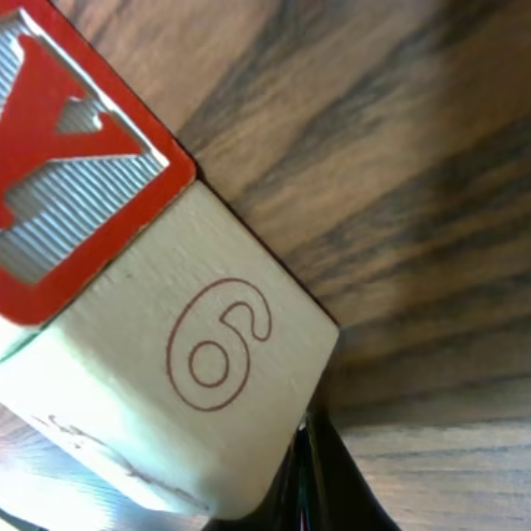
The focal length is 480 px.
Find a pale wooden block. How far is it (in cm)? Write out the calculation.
Position in the image: (162, 381)
Edges: (92, 284), (272, 477)
Apparent span = sqrt((272 - 92)**2 + (477 - 284)**2) = 264 px
Physical span ~ 3.1 cm
Depth = focal length * physical span / apparent span = 480 * 3.1 / 264 = 5.6 cm
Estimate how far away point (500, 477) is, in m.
0.086
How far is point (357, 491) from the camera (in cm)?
6.2
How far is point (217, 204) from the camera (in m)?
0.063
